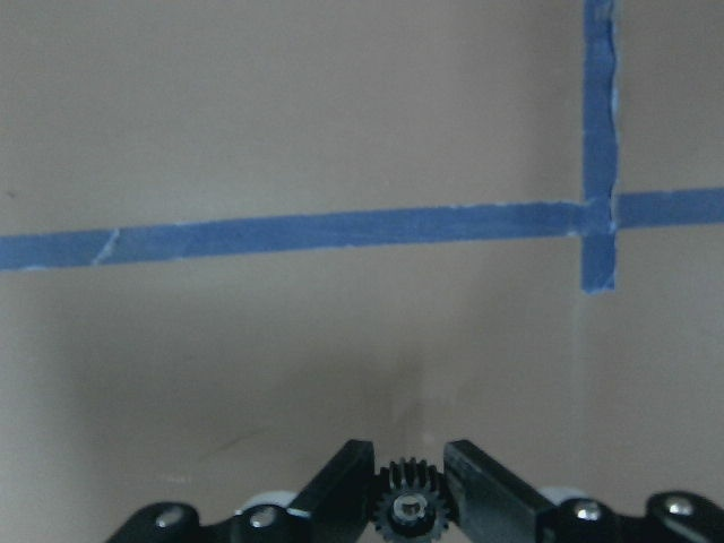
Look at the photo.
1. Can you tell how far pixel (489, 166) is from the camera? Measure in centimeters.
I'd estimate 14.5 centimetres.
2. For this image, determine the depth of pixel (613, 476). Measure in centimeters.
Maybe 16.4 centimetres.
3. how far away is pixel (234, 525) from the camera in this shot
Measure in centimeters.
9.7 centimetres, roughly.
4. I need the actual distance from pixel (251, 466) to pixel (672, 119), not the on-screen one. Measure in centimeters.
~15.8 centimetres
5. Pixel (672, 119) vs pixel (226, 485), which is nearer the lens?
Closer: pixel (672, 119)
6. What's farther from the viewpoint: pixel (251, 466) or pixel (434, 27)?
Pixel (251, 466) sits farther back.
